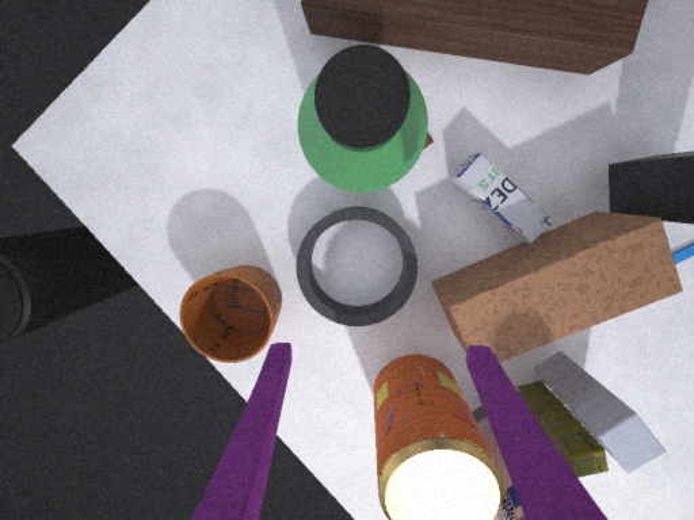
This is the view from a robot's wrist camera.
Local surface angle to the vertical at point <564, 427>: 0 degrees
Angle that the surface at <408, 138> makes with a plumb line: 27 degrees
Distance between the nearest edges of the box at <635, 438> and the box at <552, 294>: 0.050 m
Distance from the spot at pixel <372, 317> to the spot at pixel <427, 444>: 0.099 m
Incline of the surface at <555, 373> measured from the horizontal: 90 degrees
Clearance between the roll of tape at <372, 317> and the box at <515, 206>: 0.052 m
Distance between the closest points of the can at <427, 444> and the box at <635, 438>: 0.068 m
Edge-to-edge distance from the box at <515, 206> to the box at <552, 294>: 0.005 m
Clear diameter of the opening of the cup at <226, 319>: 0.065 m
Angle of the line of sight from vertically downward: 12 degrees
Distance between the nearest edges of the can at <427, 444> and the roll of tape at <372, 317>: 0.044 m
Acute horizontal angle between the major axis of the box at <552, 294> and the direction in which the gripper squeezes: 26 degrees
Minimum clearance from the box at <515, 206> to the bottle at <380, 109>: 0.041 m
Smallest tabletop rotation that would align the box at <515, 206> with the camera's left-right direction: 40 degrees
